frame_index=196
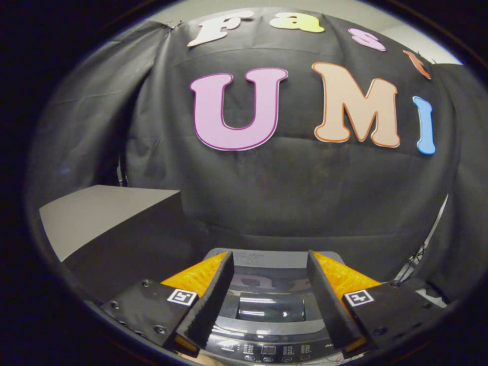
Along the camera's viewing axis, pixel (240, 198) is 53.8 cm out.
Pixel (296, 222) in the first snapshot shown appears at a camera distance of 51.2 cm.
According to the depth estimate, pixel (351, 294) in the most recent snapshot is 5.3 cm from the camera.
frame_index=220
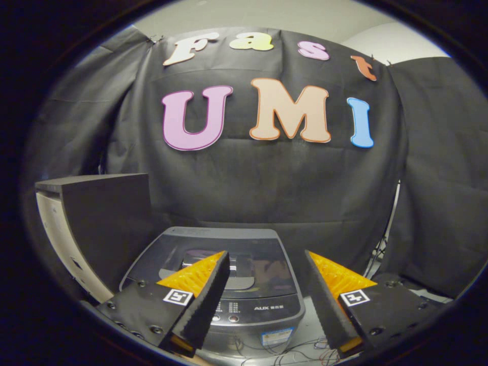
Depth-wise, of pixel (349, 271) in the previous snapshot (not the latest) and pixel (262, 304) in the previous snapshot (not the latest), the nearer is pixel (349, 271) in the previous snapshot (not the latest).
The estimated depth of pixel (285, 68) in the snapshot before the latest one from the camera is 37.2 cm.
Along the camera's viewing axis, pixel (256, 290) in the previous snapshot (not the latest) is 28.2 cm out.
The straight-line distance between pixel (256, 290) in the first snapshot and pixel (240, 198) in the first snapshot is 32.8 cm.
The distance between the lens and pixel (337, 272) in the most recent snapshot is 8.8 cm.
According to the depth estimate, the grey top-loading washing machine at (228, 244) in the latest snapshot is 42.1 cm from the camera.
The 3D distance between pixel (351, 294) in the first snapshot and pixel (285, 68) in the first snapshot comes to 56.2 cm.
